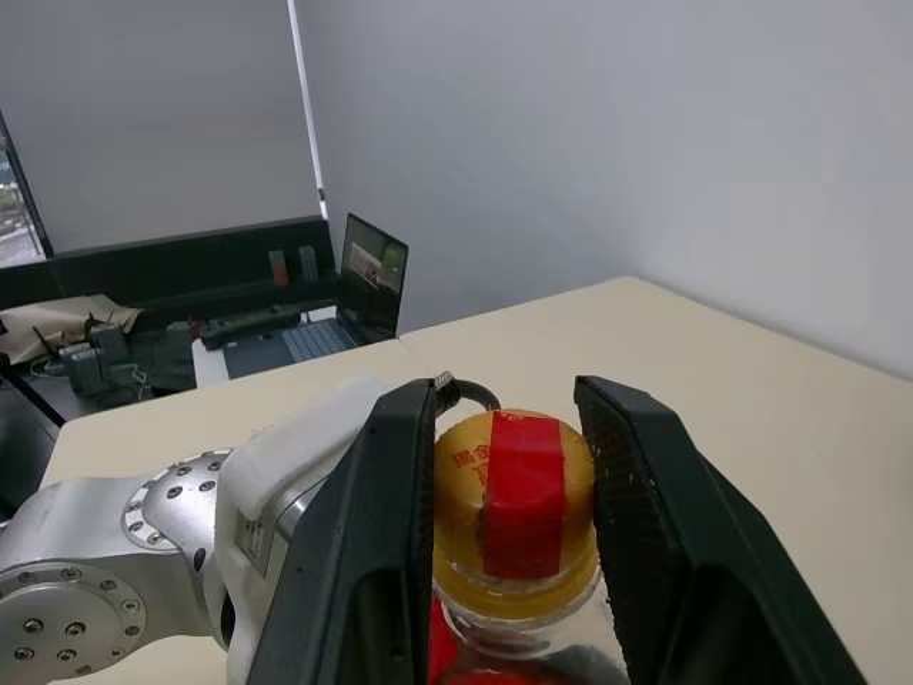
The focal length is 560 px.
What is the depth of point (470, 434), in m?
0.090
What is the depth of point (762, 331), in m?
0.656
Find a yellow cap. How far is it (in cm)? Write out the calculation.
Pixel: (512, 500)
Endpoints: (515, 410), (515, 617)
Size in pixels = 617 − 410 = 207 px
Real size ≈ 3.2 cm
Distance from the camera = focal length × real size / size in pixels = 560 × 3.2 / 207 = 8.7 cm
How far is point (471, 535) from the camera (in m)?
0.081
